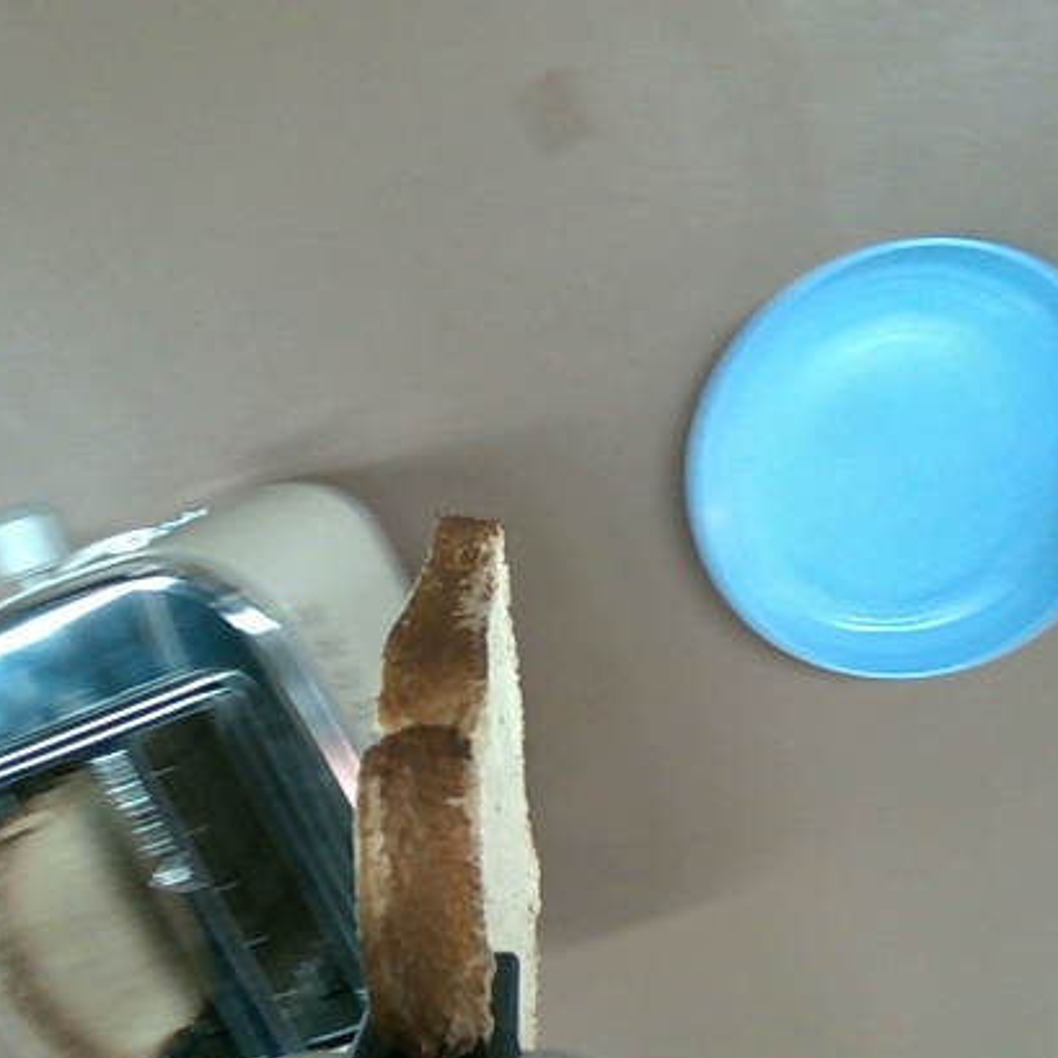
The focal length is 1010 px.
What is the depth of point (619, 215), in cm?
44.8
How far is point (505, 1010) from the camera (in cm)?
14.1
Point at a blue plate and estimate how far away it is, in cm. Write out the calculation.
Pixel: (922, 433)
Opposite edges: (917, 241), (917, 676)
Span in the image = 676 − 241 = 435 px
Physical span ≈ 19.8 cm
Distance = focal length × physical span ÷ span in the image = 1010 × 19.8 ÷ 435 = 46.0 cm
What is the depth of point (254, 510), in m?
0.405
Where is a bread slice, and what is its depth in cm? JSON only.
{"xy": [81, 958], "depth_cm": 33.1}
